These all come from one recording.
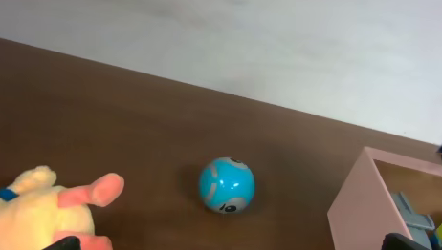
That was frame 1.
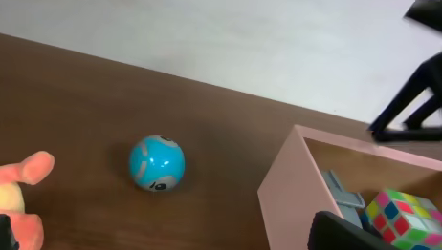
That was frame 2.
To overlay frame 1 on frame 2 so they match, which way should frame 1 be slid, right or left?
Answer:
left
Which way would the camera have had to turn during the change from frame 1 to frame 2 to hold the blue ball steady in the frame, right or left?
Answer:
left
